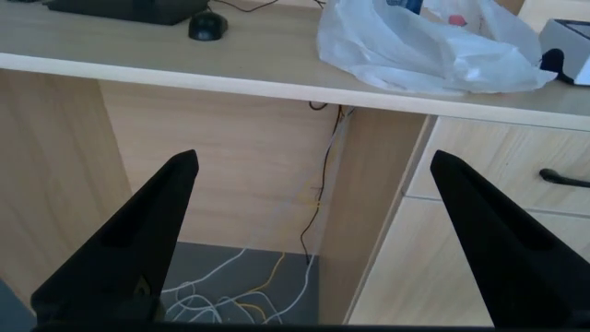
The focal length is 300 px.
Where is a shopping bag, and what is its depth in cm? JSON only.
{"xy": [433, 41], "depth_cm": 29.6}
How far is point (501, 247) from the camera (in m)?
0.086
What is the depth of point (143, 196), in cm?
9.5
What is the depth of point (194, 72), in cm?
34.5
